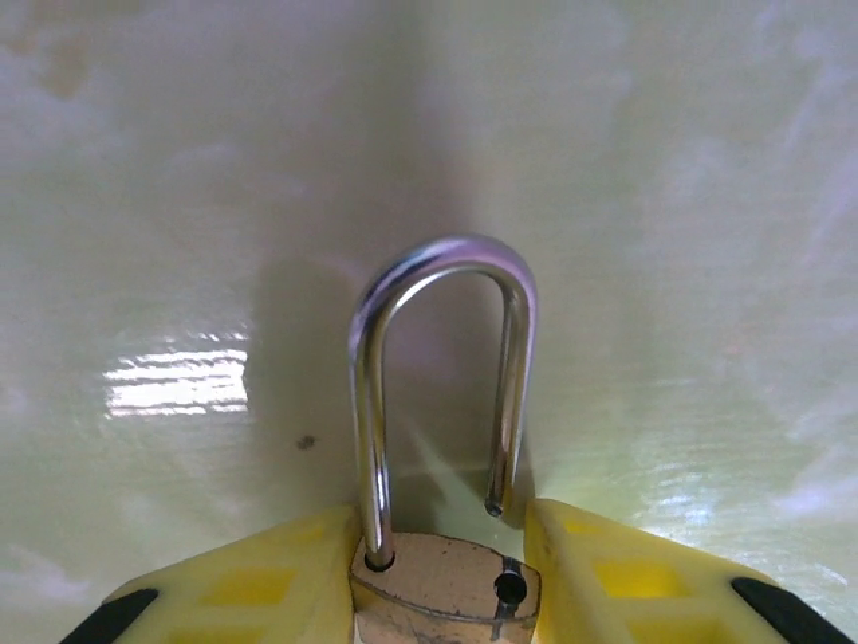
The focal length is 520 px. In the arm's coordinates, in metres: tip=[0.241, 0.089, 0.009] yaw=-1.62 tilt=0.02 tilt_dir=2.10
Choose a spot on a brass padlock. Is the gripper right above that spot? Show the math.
Brass padlock: at (443, 591)
Spot straight below the gripper: (442, 527)
Gap right in the picture ≈ 0.000 m
Gap up in the picture ≈ 0.003 m
Picture right, in the arm's axes = (cos(yaw), sin(yaw)) = (cos(-1.62), sin(-1.62)) = (-0.049, -0.999)
Picture up, in the arm's axes = (-sin(yaw), cos(yaw)) = (0.999, -0.049)
Move = gap right × picture right + gap up × picture up = 0.000 × (-0.049, -0.999) + 0.003 × (0.999, -0.049) = (0.003, 0.000) m
New position = tip + move = (0.241, 0.089) + (0.003, 0.000) = (0.244, 0.089) m
Distance to move = √(0.003² + 0.000²) = 0.003 m
Lined up (within 0.02 m)? 0.003 < 0.02, so yes
